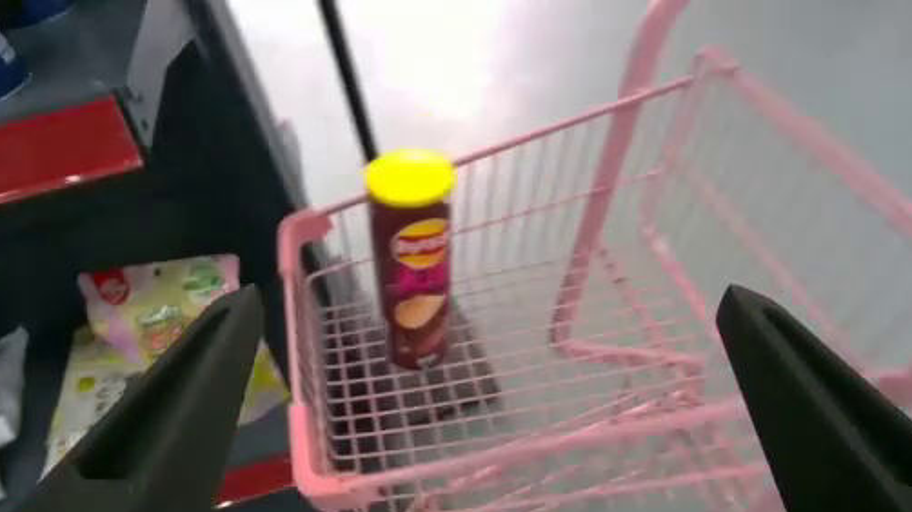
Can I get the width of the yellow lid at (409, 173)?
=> 6.7cm
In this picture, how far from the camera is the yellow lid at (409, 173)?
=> 45.3cm
